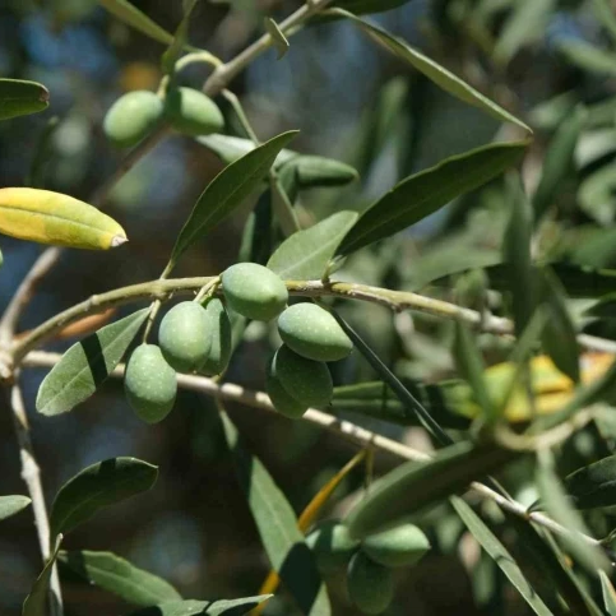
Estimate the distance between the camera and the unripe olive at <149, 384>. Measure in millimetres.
400
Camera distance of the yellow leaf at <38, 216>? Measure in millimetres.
416
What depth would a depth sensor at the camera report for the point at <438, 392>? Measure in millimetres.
487
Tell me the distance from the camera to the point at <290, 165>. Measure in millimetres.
529
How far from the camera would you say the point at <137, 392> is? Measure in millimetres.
401
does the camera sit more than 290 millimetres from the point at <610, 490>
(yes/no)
Yes
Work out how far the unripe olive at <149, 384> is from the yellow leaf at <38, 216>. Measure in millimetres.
54
